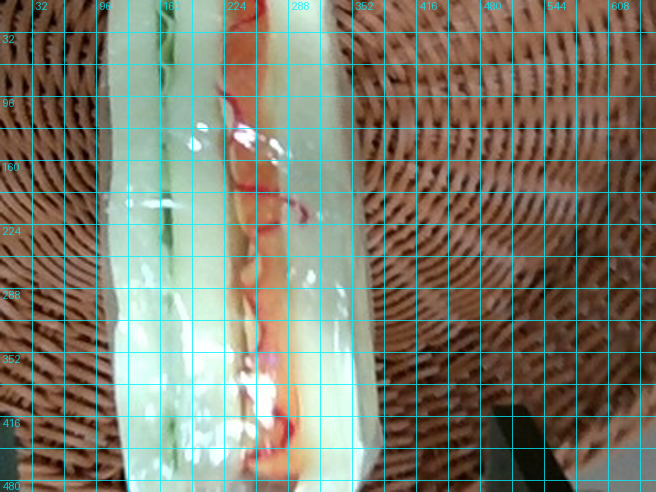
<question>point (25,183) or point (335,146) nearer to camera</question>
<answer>Point (335,146).</answer>
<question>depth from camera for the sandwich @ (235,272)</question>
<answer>Roughly 16.6cm.</answer>
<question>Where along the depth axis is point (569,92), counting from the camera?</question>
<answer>Roughly 23.0cm.</answer>
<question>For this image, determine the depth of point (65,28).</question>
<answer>Roughly 22.4cm.</answer>
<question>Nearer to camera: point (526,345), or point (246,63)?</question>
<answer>Point (246,63).</answer>
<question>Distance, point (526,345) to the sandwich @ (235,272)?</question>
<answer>Roughly 14.0cm.</answer>
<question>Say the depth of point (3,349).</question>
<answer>Roughly 27.4cm.</answer>
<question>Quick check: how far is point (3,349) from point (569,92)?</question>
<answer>Roughly 20.0cm.</answer>
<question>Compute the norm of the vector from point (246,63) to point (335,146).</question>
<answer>Roughly 2.6cm.</answer>
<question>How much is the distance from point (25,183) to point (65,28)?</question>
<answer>Roughly 5.6cm.</answer>
